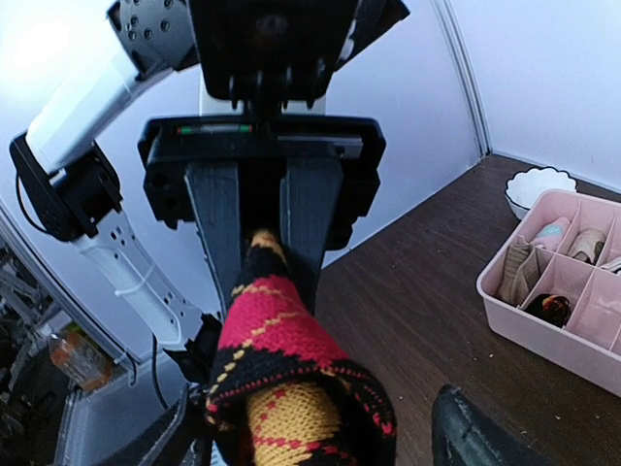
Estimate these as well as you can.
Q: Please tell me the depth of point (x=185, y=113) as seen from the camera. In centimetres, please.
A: 52.1 cm.
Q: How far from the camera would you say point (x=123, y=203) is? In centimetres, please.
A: 53.3 cm.
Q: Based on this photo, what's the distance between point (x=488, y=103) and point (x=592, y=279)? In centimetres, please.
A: 53.5 cm.
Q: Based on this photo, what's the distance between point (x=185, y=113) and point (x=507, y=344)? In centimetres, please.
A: 61.1 cm.
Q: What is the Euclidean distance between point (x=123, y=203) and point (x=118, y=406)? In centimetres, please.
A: 43.0 cm.
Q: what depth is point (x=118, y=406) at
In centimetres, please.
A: 54.6 cm.
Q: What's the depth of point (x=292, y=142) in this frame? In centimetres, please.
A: 11.9 cm.
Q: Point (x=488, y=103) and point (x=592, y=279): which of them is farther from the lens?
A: Point (x=488, y=103).
